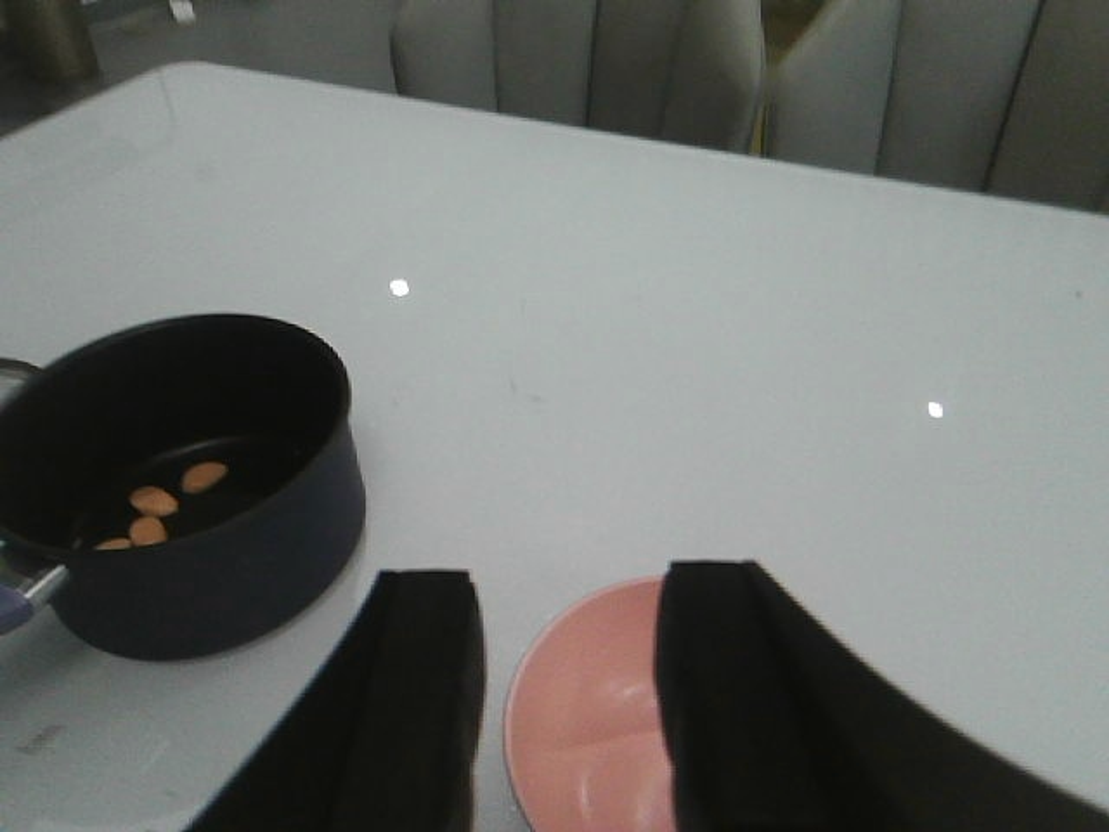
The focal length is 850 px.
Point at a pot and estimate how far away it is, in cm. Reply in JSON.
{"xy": [245, 394], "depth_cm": 49.4}
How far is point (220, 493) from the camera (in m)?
0.482
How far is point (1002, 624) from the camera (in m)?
0.408
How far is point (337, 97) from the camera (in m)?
0.958
